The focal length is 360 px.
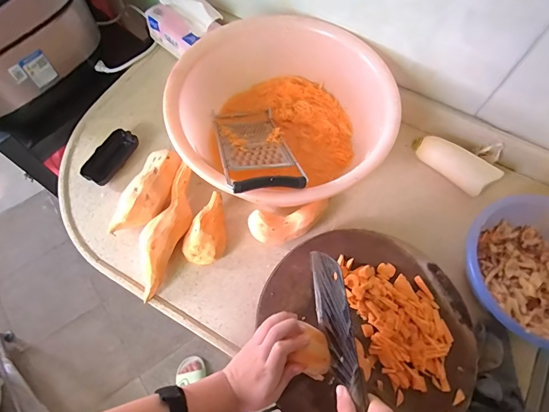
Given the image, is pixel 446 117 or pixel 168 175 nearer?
pixel 168 175

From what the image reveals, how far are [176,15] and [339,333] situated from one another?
658 mm

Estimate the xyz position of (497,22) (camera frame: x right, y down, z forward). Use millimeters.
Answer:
(311, -256, 500)

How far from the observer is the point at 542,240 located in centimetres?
59.5

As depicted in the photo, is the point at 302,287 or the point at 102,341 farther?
the point at 102,341

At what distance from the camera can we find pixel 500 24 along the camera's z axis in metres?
0.499

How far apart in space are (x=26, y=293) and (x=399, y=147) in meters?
1.509

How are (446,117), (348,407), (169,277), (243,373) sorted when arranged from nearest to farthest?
(348,407) → (243,373) → (169,277) → (446,117)

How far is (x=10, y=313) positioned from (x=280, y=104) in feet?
4.820

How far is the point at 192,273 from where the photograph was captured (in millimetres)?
572

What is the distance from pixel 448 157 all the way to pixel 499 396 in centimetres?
36.3

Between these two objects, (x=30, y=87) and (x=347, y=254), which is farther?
(x=30, y=87)

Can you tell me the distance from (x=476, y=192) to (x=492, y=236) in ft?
0.254

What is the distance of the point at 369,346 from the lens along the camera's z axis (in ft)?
1.608

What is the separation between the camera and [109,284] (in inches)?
50.71

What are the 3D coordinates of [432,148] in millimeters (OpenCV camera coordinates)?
(276, -101, 625)

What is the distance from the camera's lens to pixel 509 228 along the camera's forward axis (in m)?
0.598

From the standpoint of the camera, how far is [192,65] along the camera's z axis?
0.592 metres

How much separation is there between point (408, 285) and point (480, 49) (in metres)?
0.372

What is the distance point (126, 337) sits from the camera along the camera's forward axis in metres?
1.273

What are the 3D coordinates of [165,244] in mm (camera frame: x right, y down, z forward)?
(-166, 58, 544)

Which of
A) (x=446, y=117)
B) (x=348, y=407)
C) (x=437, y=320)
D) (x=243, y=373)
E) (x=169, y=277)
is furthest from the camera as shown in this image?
(x=446, y=117)

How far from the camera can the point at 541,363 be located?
20.75 inches
